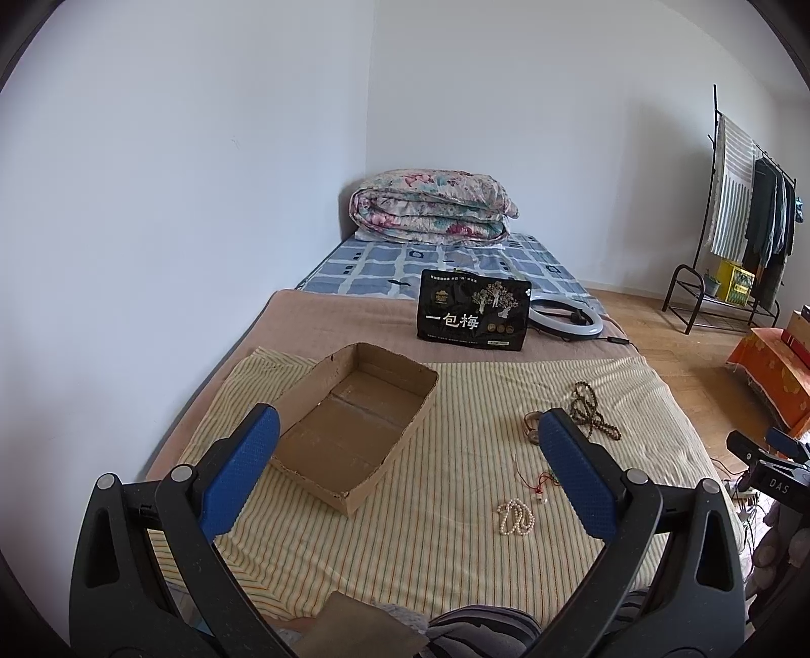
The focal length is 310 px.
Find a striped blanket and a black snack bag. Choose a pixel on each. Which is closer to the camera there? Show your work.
Striped blanket: at (423, 547), depth ≈ 29.2 cm
Black snack bag: at (468, 309), depth ≈ 64.6 cm
Compare the depths: 29.2 < 64.6
Closer to the camera: striped blanket
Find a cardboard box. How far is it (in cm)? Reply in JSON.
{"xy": [353, 414], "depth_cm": 46.8}
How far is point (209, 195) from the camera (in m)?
0.47
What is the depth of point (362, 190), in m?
1.24
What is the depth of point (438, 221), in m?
1.33
